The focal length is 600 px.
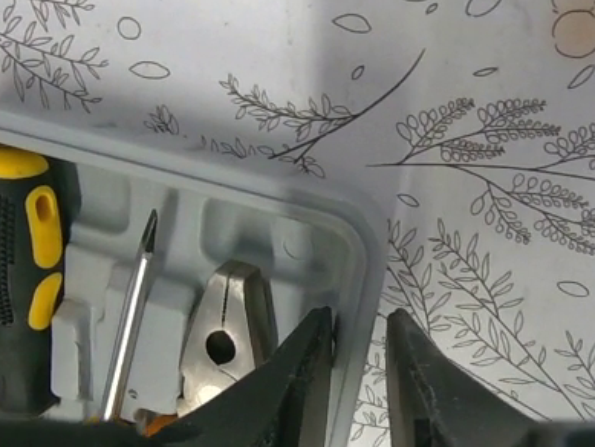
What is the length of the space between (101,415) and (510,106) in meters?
0.142

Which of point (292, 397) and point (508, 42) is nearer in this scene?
point (292, 397)

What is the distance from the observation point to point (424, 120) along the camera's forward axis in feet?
0.470

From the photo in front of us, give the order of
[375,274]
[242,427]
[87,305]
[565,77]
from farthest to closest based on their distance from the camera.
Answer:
[87,305], [375,274], [565,77], [242,427]

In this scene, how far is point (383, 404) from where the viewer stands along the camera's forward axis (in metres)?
0.174

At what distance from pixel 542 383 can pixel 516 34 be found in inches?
3.58

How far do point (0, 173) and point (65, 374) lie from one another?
61mm

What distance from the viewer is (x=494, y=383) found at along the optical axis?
0.160 m

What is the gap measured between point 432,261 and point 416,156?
2.8 centimetres

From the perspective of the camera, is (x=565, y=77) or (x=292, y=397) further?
(x=565, y=77)

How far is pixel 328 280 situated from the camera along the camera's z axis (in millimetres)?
160

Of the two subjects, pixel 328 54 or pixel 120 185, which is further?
pixel 120 185

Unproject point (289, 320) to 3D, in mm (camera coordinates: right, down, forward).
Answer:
(-2, 27, 164)

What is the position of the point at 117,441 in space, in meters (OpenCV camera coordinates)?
(-0.010, 0.012, 0.035)

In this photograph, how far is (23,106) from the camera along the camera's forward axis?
0.577ft

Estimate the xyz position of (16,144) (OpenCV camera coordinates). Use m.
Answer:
(-0.071, -0.020, 0.161)

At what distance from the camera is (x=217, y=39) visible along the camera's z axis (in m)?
0.154

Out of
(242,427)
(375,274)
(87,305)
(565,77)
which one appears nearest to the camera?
(242,427)

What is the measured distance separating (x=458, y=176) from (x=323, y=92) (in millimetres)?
39

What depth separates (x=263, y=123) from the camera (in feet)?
0.515

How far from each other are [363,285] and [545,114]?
0.061 m

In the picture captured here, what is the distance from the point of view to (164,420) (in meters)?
0.174

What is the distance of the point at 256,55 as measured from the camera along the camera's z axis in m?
0.152
